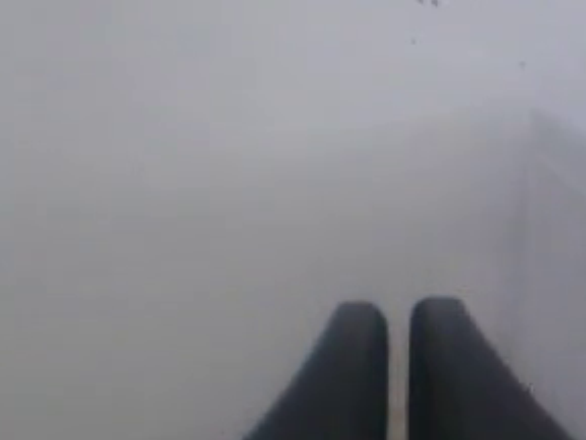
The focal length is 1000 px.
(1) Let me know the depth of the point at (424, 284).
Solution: Close to 0.635 m.
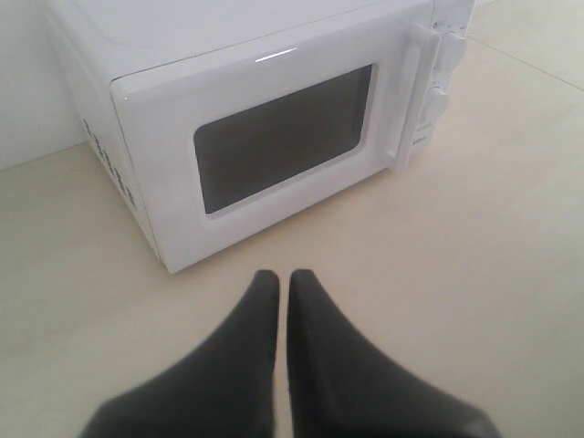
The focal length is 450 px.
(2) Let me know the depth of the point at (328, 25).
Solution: Close to 0.410 m.
